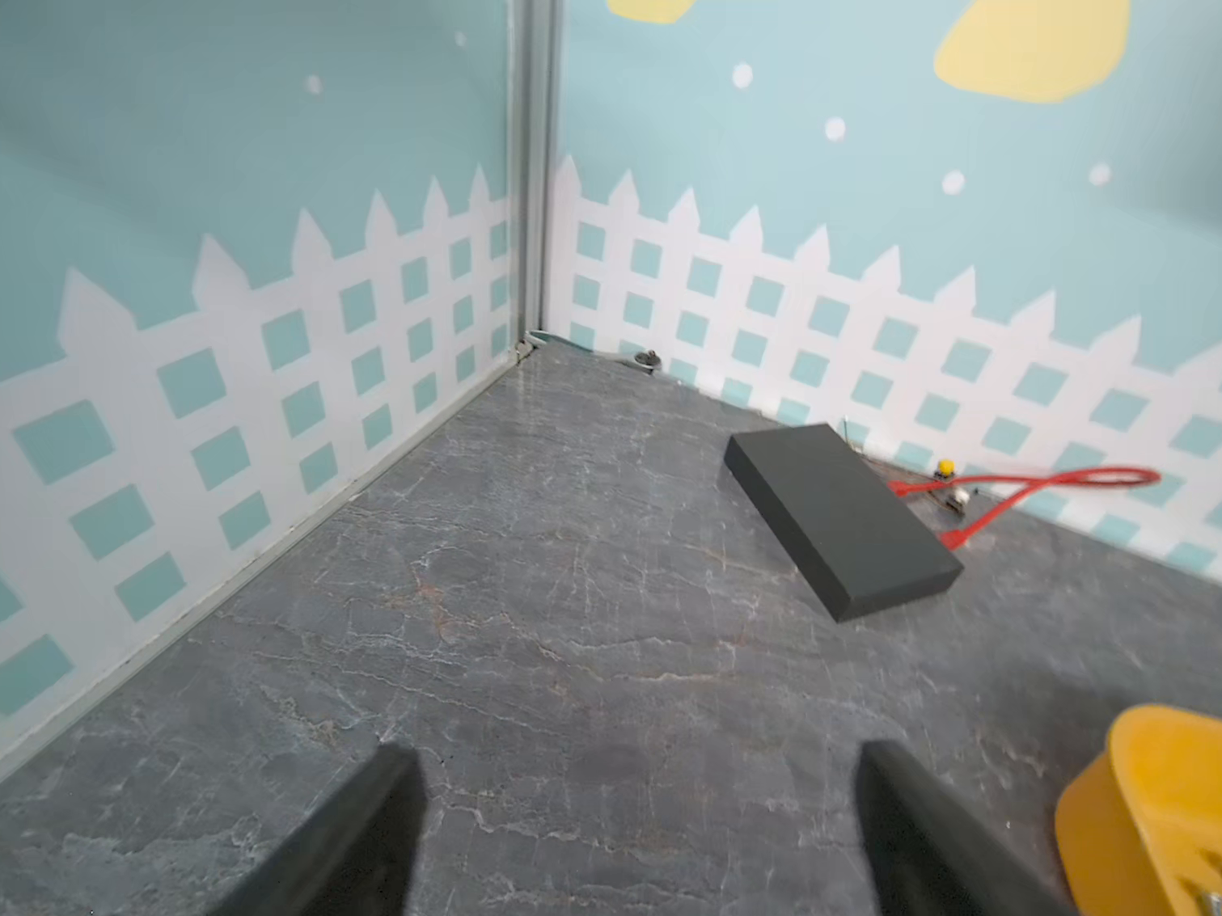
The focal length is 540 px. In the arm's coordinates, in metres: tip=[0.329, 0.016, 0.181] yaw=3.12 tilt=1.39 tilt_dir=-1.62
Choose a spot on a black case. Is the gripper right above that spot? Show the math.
Black case: at (844, 519)
Spot straight below the gripper: below the image
Offset right in the image ≈ 0.172 m
Offset up in the image ≈ 0.238 m
Image right, in the arm's axes = (cos(yaw), sin(yaw)) = (cos(3.12), sin(3.12)) = (-1.000, 0.022)
Image up, in the arm's axes = (-sin(yaw), cos(yaw)) = (-0.022, -1.000)
Move = offset right × image right + offset up × image up = 0.172 × (-1.000, 0.022) + 0.238 × (-0.022, -1.000) = (-0.177, -0.234) m
New position = tip + move = (0.329, 0.016) + (-0.177, -0.234) = (0.152, -0.218) m
Length of the move = √((-0.177)² + (-0.234)²) = 0.293 m
Lined up (within 0.02 m)? 0.293 ≥ 0.02, so no
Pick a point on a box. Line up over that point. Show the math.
Box: at (1190, 780)
Spot straight below the gripper: below the image
Offset right in the image ≈ 0.297 m
Offset up in the image ≈ 0.078 m
Image right, in the arm's axes = (cos(yaw), sin(yaw)) = (cos(3.12), sin(3.12)) = (-1.000, 0.022)
Image up, in the arm's axes = (-sin(yaw), cos(yaw)) = (-0.022, -1.000)
Move = offset right × image right + offset up × image up = 0.297 × (-1.000, 0.022) + 0.078 × (-0.022, -1.000) = (-0.299, -0.071) m
New position = tip + move = (0.329, 0.016) + (-0.299, -0.071) = (0.030, -0.055) m
Length of the move = √((-0.299)² + (-0.071)²) = 0.307 m
Lined up before moving (within 0.02 m)? 0.307 ≥ 0.02, so no
